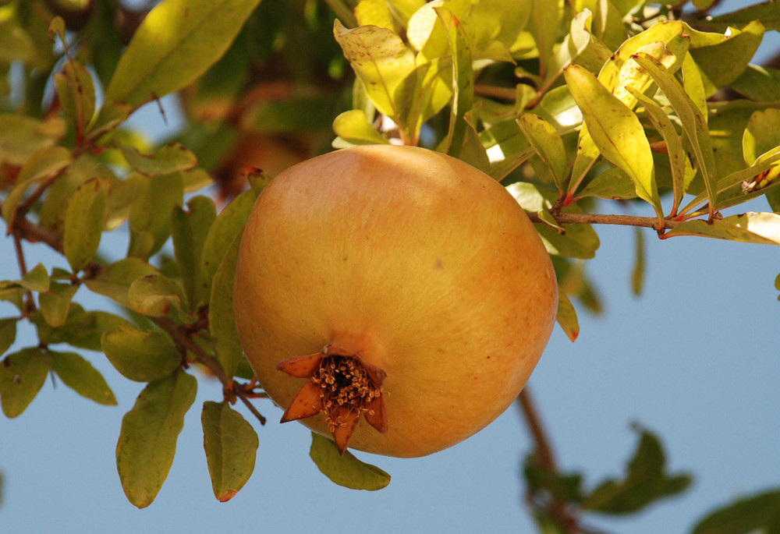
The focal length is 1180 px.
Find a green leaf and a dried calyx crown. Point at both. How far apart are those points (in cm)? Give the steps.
Green leaf: pixel (686, 119), depth: about 32.4 cm
Dried calyx crown: pixel (337, 391), depth: about 32.3 cm
Difference across the image: about 12.2 cm
Depth difference = 32.4 - 32.3 = 0.1 cm
Straight-line distance = sqrt(difference across the image^2 + depth difference^2) = sqrt(12.2^2 + 0.1^2) = 12.2 cm
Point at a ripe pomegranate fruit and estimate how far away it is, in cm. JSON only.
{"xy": [392, 297], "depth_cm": 30.6}
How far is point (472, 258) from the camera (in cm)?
30.9
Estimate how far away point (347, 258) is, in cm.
30.6
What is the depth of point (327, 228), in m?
0.309
